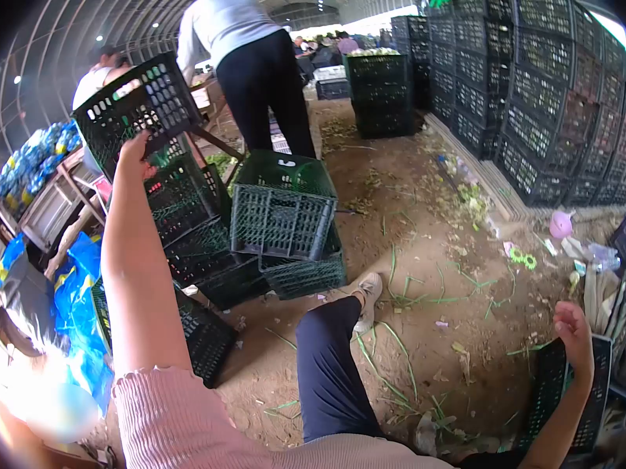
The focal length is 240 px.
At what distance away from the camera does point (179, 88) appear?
0.453m

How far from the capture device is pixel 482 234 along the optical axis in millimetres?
1003

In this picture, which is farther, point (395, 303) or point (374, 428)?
point (395, 303)

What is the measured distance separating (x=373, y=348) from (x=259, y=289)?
0.530m

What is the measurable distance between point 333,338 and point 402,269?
25.11 inches

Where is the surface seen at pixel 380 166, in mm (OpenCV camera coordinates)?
(453, -465, 1557)

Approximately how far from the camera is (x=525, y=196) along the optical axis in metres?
0.927

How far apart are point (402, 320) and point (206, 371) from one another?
78.4 cm

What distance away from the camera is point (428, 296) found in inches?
33.83

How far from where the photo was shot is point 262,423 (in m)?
0.661

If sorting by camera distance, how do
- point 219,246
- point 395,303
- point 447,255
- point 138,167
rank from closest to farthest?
point 138,167, point 219,246, point 395,303, point 447,255

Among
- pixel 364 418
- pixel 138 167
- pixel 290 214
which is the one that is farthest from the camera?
pixel 290 214

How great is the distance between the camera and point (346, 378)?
42.5cm

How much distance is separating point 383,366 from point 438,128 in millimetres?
1765

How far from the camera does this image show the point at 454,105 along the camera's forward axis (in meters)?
1.384

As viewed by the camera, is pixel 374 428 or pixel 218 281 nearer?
pixel 374 428

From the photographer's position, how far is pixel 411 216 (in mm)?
1189

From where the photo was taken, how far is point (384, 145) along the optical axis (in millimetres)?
1788

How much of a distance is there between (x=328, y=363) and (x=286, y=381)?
460mm

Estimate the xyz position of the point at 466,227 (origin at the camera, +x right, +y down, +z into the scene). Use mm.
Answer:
(779, -40, 1061)

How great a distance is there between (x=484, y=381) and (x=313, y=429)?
64.8cm

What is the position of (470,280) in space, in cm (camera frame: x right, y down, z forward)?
(66.8, 19.4, 86.1)

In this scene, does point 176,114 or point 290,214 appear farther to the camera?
point 290,214
